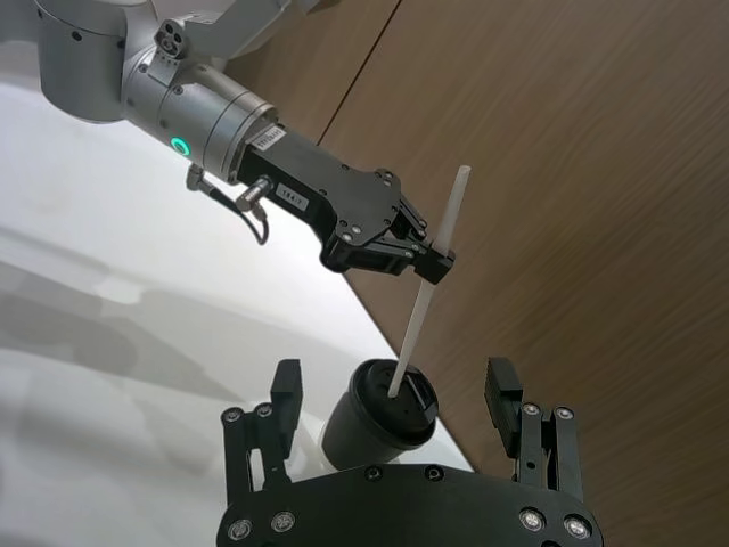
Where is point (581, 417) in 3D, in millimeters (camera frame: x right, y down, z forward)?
(220, 147, 454)

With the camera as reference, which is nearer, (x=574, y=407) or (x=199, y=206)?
(x=574, y=407)

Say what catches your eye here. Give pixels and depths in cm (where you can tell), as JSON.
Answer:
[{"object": "straw", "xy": [418, 317]}, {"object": "cup", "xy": [376, 421], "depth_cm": 37.0}]

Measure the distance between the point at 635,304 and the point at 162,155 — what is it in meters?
0.633

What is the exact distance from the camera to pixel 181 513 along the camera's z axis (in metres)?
0.334

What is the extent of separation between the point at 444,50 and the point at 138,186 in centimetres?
42.9

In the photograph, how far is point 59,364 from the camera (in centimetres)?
36.7

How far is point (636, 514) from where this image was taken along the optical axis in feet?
1.378

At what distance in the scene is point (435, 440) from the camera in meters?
0.534

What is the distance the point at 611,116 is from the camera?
16.98 inches

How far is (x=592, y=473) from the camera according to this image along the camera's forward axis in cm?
44.7

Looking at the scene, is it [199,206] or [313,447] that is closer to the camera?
[313,447]

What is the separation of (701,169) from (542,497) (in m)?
0.394

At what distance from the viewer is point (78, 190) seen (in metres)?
0.517

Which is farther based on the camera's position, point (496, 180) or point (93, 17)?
point (496, 180)

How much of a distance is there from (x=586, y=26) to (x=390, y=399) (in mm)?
414

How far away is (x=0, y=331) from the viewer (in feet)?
1.190

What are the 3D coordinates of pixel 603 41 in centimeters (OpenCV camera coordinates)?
(23.3, -22.8, 43.6)
